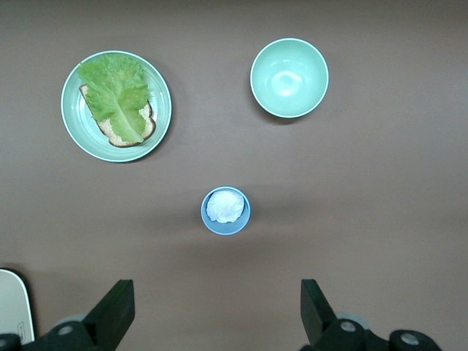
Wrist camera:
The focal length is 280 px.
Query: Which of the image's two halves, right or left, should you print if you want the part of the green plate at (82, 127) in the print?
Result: left
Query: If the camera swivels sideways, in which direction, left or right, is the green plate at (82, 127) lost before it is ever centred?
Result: right
